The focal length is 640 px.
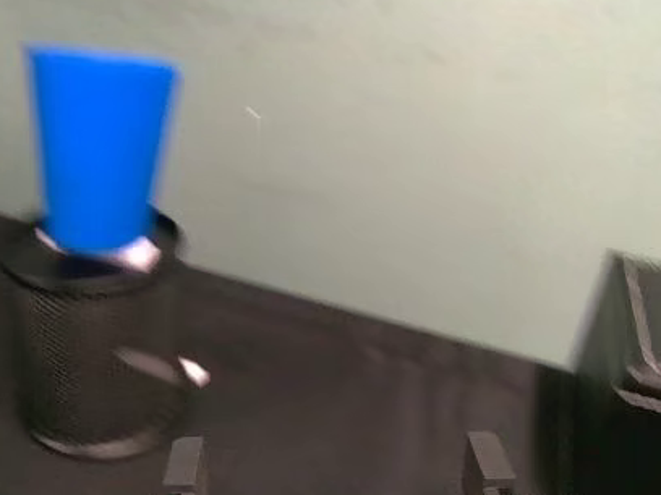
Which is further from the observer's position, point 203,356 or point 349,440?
point 203,356

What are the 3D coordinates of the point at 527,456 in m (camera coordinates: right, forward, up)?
(0.102, 0.339, -0.110)

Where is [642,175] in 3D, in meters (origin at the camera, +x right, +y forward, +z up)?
(0.307, 0.649, 0.071)

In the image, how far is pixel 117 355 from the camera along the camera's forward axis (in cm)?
27.2

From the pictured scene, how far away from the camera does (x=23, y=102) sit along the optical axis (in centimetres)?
81.5

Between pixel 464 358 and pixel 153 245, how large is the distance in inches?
8.69

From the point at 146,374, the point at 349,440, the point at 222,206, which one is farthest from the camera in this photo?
the point at 222,206

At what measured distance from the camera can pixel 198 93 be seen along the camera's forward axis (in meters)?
0.742

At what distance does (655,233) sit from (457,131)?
0.736 ft

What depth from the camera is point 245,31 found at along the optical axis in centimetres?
69.9

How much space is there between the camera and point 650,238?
26.44 inches

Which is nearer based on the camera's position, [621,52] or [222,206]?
[621,52]

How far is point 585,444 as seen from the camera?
29.9 cm

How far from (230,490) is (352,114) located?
49.2 cm

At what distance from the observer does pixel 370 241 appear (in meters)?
0.758

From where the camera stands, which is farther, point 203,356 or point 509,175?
point 509,175

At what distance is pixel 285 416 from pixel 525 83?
1.475 ft

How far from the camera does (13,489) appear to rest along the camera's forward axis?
0.895 feet

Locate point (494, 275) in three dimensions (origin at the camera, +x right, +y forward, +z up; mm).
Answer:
(184, 734, -32)

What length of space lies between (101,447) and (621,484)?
0.230m

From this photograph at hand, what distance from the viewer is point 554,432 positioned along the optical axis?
360 mm

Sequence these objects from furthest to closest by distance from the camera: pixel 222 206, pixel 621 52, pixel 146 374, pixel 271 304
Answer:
1. pixel 222 206
2. pixel 621 52
3. pixel 271 304
4. pixel 146 374

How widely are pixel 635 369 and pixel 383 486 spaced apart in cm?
12.5
